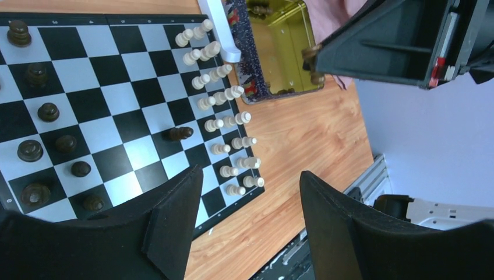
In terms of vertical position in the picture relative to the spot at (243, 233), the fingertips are further up.
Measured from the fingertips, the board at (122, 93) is 20 cm away.
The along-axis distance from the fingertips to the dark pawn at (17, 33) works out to 12 cm.
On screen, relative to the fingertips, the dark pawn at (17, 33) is higher.
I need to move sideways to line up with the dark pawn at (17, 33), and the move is 20 cm left.
